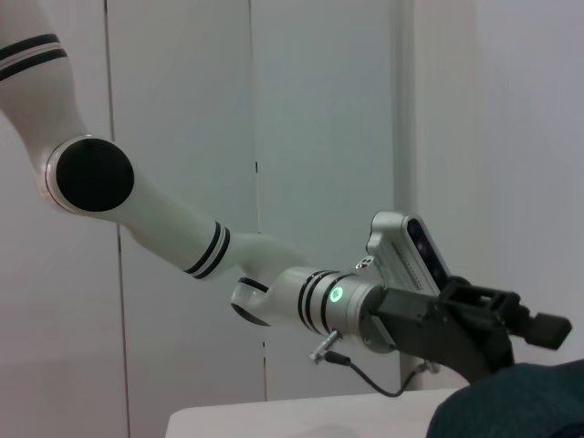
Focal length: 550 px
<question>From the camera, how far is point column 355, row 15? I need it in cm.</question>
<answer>159.5 cm</answer>
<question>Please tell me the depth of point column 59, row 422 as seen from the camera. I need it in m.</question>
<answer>1.616 m</answer>
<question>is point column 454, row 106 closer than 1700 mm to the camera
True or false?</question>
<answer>true</answer>
